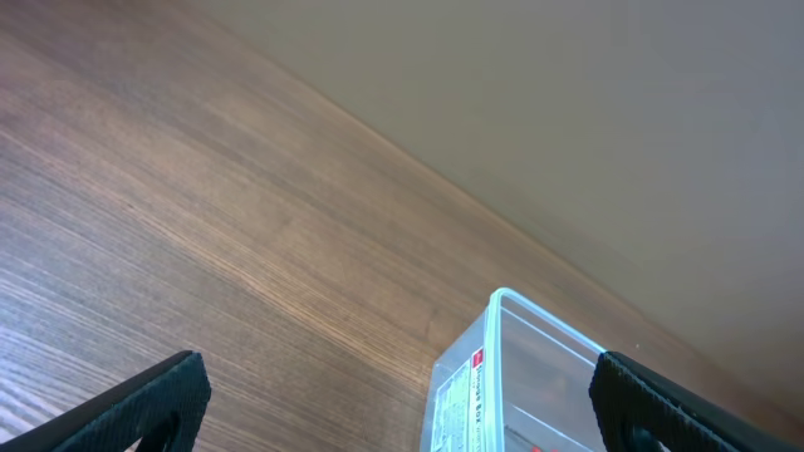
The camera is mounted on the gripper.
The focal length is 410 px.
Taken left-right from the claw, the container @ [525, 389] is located 108 millimeters to the right.
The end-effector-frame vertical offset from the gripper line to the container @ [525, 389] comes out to 213 millimeters down.
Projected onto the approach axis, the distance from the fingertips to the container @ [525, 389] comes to 187 millimeters.
